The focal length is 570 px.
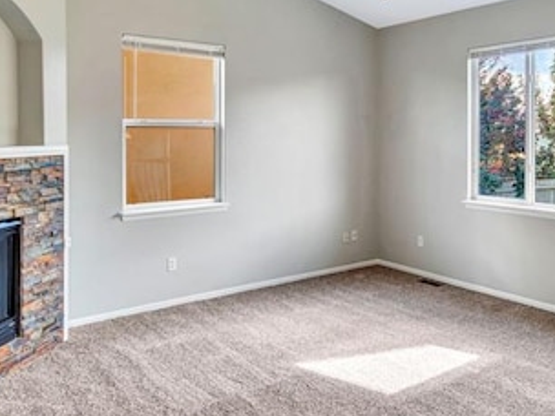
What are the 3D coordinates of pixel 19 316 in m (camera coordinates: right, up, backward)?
(-1.56, -0.67, -4.02)

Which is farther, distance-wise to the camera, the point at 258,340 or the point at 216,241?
the point at 216,241

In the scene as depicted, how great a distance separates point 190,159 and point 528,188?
2.94 m

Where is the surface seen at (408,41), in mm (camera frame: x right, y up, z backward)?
(1332, 1703, -5617)

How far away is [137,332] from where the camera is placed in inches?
175

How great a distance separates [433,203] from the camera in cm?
546

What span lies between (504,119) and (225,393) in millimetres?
3254

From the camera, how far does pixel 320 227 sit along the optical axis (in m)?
5.85

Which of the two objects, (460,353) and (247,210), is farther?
(247,210)

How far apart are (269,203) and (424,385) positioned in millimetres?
2669

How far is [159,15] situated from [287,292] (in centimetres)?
259

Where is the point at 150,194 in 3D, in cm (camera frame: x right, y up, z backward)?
(-100, 12, -505)

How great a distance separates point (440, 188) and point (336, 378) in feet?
8.43

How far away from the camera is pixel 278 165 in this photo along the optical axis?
18.2 ft

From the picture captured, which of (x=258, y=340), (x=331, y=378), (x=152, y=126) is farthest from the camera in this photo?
(x=152, y=126)

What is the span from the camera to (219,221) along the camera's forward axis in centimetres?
527

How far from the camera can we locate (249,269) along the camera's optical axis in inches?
215

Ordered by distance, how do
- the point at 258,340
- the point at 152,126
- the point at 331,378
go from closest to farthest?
the point at 331,378 < the point at 258,340 < the point at 152,126

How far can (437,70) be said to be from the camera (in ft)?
17.3

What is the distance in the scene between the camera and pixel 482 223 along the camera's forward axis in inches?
194

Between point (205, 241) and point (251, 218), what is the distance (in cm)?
48

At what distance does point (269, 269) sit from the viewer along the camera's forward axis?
559cm
